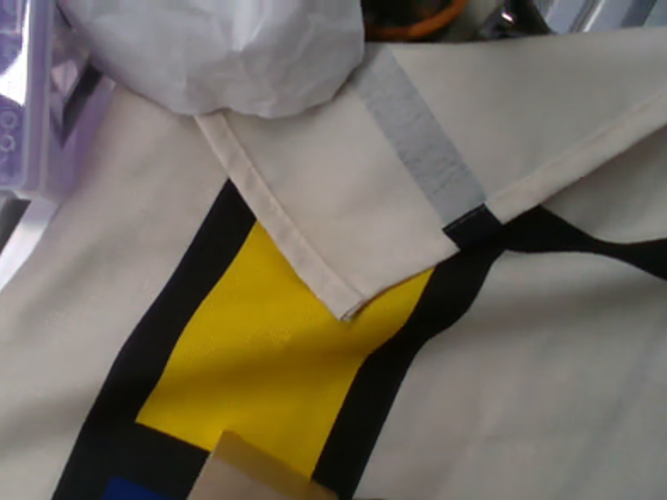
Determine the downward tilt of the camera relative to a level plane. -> 87 deg
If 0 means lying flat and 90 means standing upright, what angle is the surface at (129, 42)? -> 61 deg
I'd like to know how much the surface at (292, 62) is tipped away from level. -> 57 deg
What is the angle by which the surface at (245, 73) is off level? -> 55 deg
